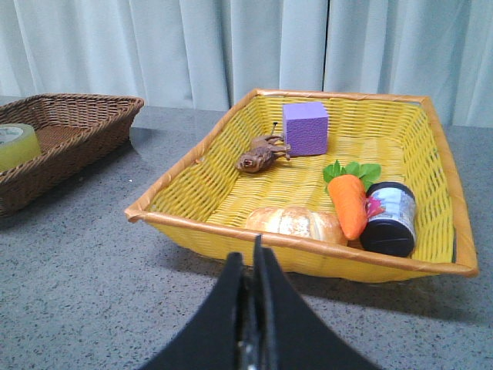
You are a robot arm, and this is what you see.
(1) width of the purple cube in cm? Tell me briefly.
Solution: The purple cube measures 6 centimetres across.
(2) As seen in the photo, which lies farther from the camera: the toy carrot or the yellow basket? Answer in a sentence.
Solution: In terms of distance to the camera, between the toy carrot and the yellow basket the larger belongs to the yellow basket.
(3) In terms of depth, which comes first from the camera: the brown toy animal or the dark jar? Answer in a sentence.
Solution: Between the brown toy animal and the dark jar, the one closer to the camera is the dark jar.
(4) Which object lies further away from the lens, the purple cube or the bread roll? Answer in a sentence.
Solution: Of the two, the purple cube and the bread roll, the farther is the purple cube.
